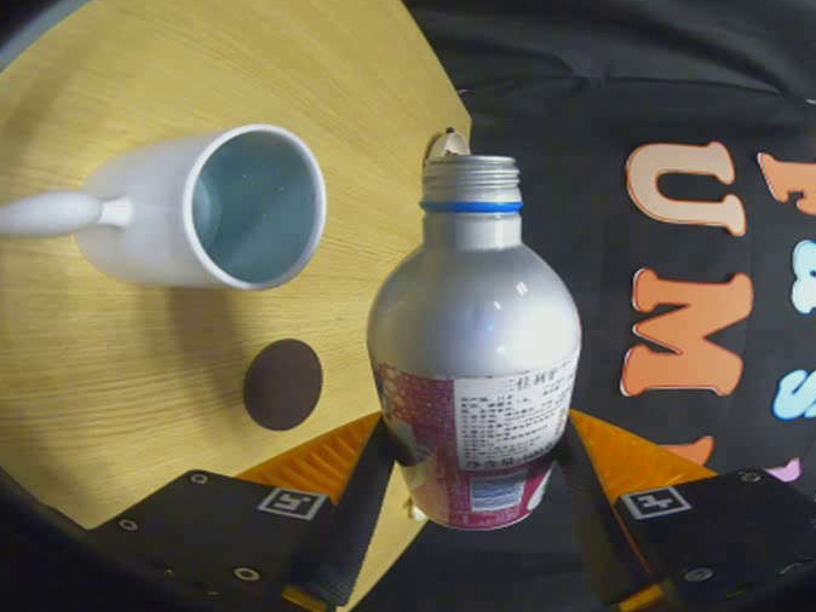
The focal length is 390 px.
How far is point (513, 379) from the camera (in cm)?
9.8
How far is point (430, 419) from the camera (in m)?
0.104
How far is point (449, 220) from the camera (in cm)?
10.3
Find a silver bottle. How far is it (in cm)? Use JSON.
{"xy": [473, 335], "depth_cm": 9.5}
